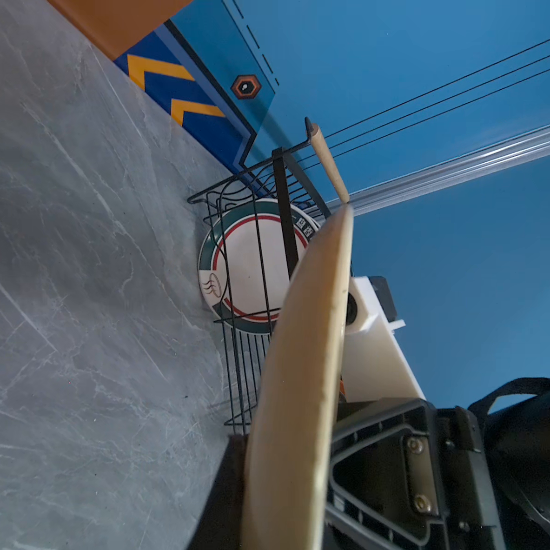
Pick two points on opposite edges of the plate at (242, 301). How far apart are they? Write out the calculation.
True size ~ 17.0 cm
Edge pixels: (233, 208), (251, 333)
Size in pixels = sqrt((251 - 233)**2 + (333 - 208)**2) = 126 px
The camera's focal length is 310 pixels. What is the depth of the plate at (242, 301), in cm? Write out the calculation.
Depth = focal length * true size / size in pixels = 310 * 17.0 / 126 = 41.8 cm
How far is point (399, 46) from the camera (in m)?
0.452
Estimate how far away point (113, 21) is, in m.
0.369
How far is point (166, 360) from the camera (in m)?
0.356
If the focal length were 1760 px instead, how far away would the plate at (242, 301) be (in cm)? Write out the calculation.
Depth = focal length * true size / size in pixels = 1760 * 17.0 / 126 = 237.5 cm
